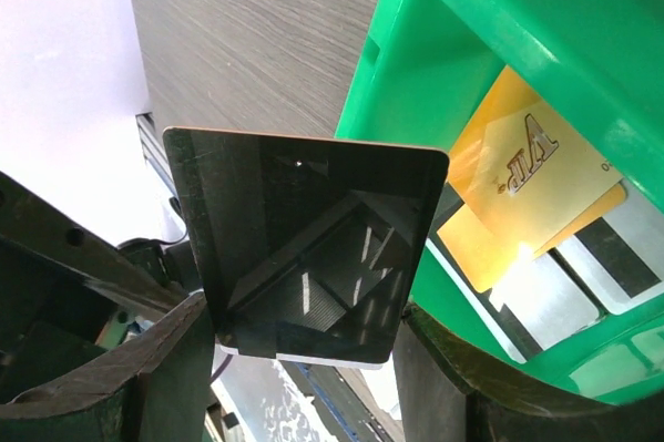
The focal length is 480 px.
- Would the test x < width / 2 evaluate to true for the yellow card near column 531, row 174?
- No.
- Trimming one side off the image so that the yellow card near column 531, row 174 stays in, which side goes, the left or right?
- Left.
